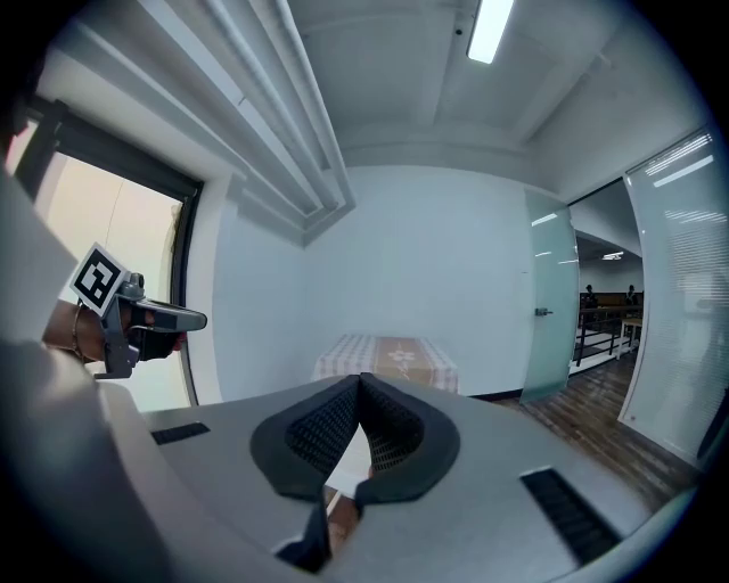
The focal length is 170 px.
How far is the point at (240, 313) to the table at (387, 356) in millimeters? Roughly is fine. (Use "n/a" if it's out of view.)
925
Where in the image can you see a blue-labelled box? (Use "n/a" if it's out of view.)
n/a
